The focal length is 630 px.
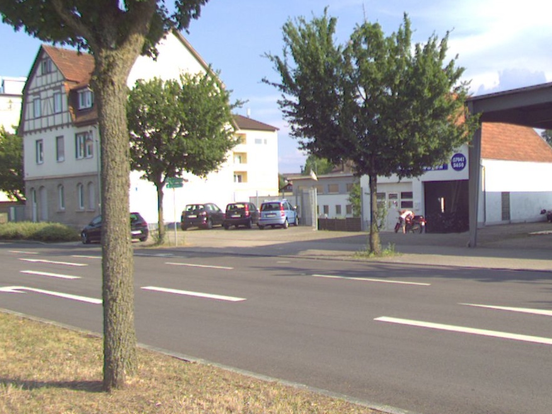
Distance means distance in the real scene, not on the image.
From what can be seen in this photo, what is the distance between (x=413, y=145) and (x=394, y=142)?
2.53ft

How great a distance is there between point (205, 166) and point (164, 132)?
217cm

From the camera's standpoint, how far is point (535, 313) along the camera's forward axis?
834 cm

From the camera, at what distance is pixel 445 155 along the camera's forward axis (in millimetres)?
17786

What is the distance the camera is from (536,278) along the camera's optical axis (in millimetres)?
12515

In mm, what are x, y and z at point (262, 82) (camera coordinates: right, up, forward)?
(-383, 3730, 19657)

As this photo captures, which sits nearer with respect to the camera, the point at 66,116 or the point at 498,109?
the point at 498,109

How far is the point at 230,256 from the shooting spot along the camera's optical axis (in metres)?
22.4

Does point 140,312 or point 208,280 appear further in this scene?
point 208,280

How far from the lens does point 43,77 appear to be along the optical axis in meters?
42.8

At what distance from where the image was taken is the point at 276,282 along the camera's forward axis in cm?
1348

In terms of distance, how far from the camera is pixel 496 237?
79.5 ft

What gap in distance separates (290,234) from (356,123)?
1428 centimetres

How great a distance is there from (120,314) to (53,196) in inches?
1363

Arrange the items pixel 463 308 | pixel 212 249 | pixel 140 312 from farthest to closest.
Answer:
pixel 212 249
pixel 140 312
pixel 463 308

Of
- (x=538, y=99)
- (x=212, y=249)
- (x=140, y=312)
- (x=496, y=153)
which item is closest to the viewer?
(x=140, y=312)

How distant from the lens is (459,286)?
11.6 metres

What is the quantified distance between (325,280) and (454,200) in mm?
24067

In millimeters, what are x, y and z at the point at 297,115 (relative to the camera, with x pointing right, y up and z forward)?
(721, 2865, 20176)

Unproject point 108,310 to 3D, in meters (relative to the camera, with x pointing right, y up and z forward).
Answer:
(-2.51, -1.54, 9.96)

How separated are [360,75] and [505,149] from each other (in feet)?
63.2

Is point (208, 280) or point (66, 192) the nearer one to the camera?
point (208, 280)

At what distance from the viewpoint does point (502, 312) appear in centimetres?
854
